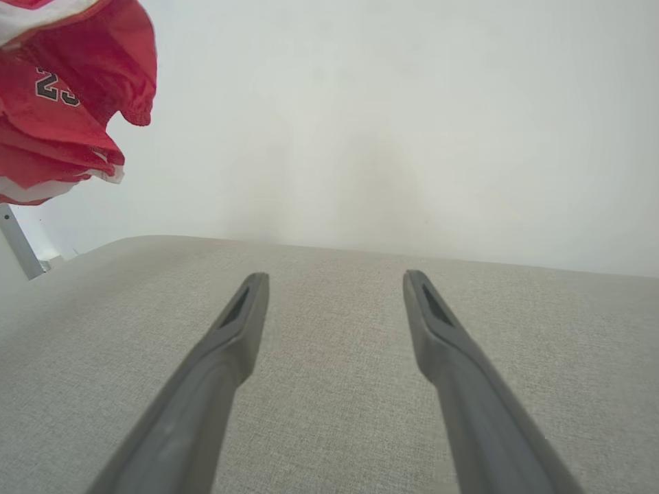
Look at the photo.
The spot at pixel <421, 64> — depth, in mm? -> 519mm
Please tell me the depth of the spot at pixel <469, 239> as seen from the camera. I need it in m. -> 0.587m
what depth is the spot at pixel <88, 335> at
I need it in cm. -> 35.9cm
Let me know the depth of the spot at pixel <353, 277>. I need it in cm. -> 41.2cm
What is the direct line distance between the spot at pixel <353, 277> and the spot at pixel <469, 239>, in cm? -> 28.6cm
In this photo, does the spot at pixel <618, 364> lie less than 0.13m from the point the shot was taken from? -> no
